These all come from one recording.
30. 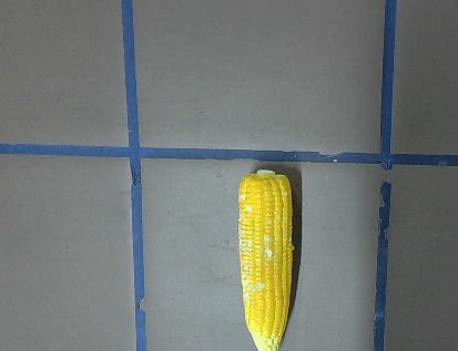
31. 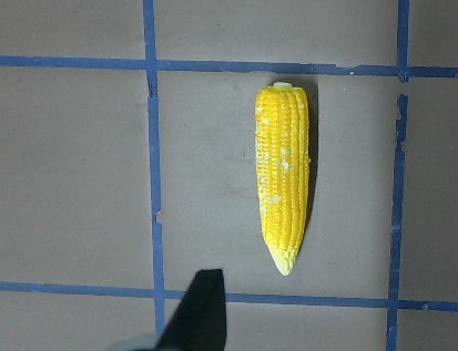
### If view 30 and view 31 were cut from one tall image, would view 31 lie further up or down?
Down

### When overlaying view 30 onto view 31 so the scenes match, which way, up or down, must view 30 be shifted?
Up

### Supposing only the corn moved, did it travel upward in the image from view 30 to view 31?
Yes

